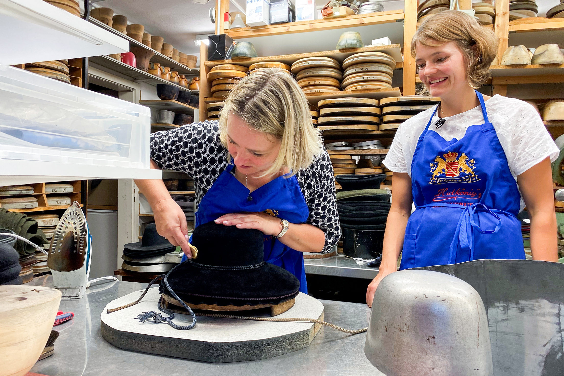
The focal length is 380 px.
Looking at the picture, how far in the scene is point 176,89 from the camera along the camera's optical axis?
15.5 ft

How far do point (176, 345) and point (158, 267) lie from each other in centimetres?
155

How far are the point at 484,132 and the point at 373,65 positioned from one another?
1.41 metres

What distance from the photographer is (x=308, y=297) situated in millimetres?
1020

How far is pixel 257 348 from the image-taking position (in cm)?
73

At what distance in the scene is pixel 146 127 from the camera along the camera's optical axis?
0.71m

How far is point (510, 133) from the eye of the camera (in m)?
1.25

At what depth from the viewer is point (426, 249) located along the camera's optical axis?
1333mm

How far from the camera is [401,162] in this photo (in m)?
1.51

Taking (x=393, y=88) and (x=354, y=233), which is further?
(x=393, y=88)

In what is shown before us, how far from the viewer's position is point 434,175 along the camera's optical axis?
134cm

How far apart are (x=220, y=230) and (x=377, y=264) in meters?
1.32

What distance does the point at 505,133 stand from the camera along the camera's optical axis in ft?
4.13

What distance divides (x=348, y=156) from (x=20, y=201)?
2.44m

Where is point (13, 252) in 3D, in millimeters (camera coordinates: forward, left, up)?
(854, 598, -144)

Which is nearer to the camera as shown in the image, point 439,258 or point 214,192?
point 214,192

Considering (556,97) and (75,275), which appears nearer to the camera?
(75,275)

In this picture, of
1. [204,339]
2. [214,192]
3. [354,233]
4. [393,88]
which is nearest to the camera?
[204,339]

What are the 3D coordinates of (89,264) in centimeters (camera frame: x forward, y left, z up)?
(120, 61, -24)

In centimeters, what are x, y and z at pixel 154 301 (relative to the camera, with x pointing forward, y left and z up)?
(94, 31, -28)

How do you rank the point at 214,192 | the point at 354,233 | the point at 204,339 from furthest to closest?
the point at 354,233
the point at 214,192
the point at 204,339

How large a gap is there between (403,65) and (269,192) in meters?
2.10

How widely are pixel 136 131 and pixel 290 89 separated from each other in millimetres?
485
